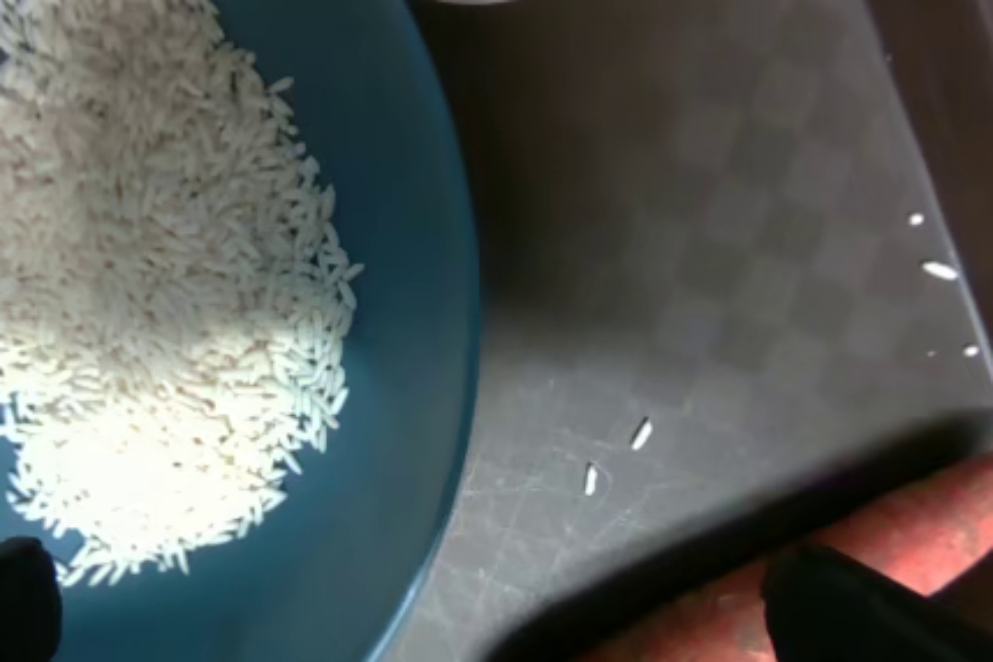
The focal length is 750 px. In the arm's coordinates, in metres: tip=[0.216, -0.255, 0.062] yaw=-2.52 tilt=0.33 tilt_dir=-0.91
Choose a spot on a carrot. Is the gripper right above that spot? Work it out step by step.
Carrot: at (704, 644)
Spot straight below the gripper: (407, 490)
Gap right in the image: about 0.059 m
Gap up in the image: about -0.036 m
Image right, in the arm's axes = (cos(yaw), sin(yaw)) = (cos(-2.52), sin(-2.52)) = (-0.813, -0.582)
Image up, in the arm's axes = (-sin(yaw), cos(yaw)) = (0.582, -0.813)
Move = gap right * image right + gap up * image up = 0.059 * (-0.813, -0.582) + (-0.036) * (0.582, -0.813) = (-0.069, -0.005) m
Target = tip + move = (0.216, -0.255) + (-0.069, -0.005) = (0.147, -0.260) m
Length of the move = sqrt((-0.069)^2 + (-0.005)^2) = 0.069 m
Lined up (within 0.02 m)? 0.069 >= 0.02, so no
